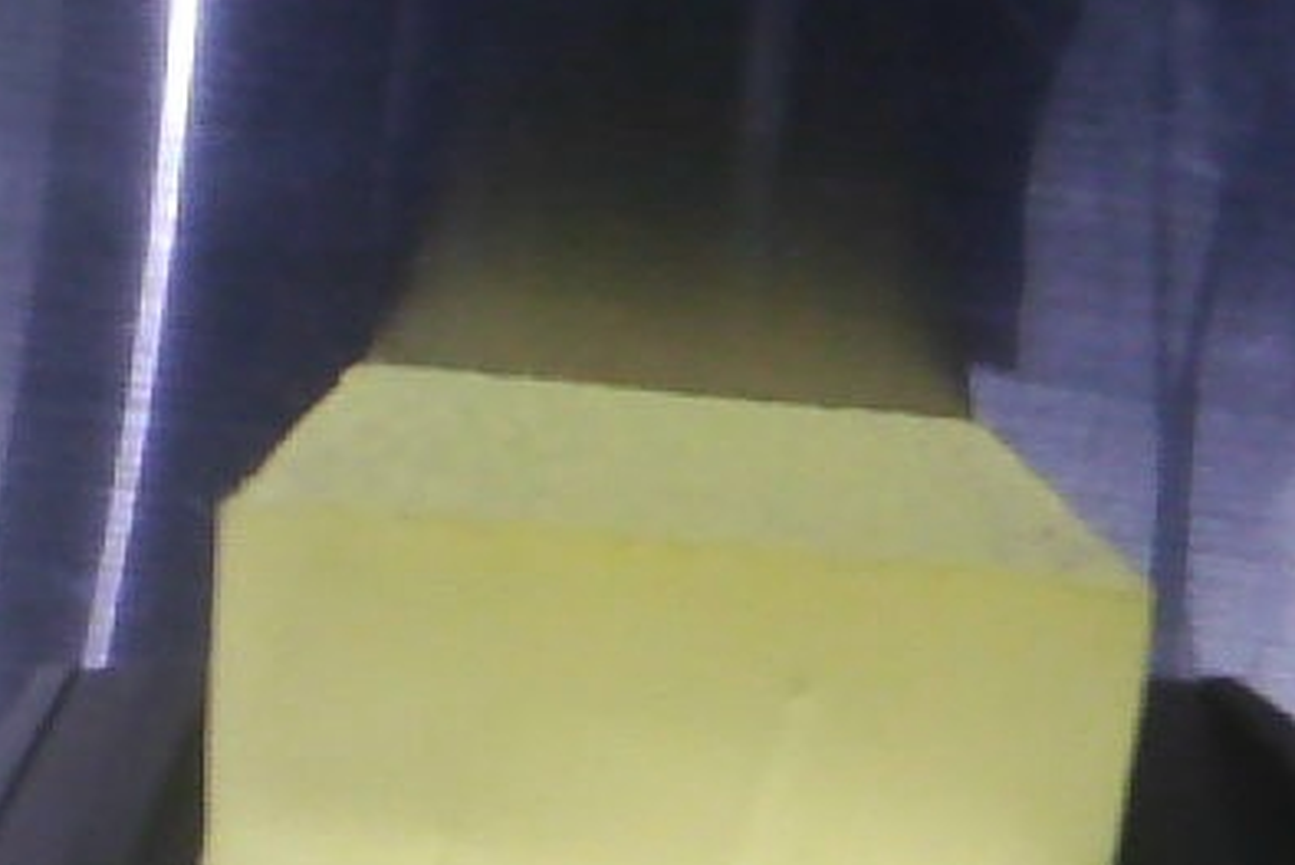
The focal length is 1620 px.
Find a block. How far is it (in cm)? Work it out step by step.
Pixel: (652, 777)
Edges: (209, 780), (1118, 824)
Apparent size = √((1118 − 209)² + (824 − 780)²) = 910 px
Actual size ≈ 4.9 cm
Distance from the camera = focal length × actual size ÷ apparent size = 1620 × 4.9 ÷ 910 = 8.7 cm
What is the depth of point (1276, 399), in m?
0.146
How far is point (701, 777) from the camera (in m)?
0.085
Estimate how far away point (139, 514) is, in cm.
15.3
